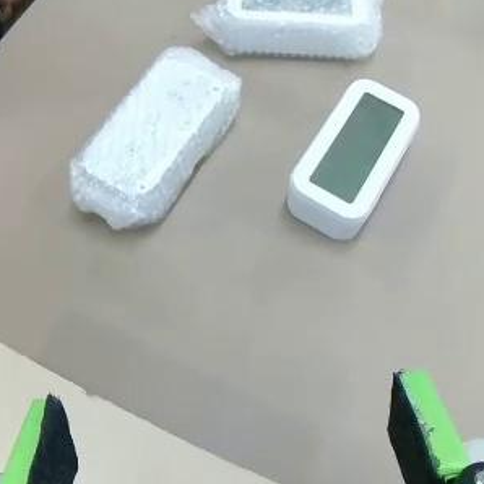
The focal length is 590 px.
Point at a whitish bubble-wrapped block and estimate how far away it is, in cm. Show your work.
Pixel: (129, 176)
Edges: (114, 109), (194, 168)
Span in the image = √((194 - 114)² + (168 - 109)²) = 99 px
Real span ≈ 8.5 cm
Depth = focal length × real span / span in the image = 590 × 8.5 / 99 = 50.7 cm
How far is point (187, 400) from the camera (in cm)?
44.5
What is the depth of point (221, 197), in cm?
51.3
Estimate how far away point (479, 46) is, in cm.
57.6
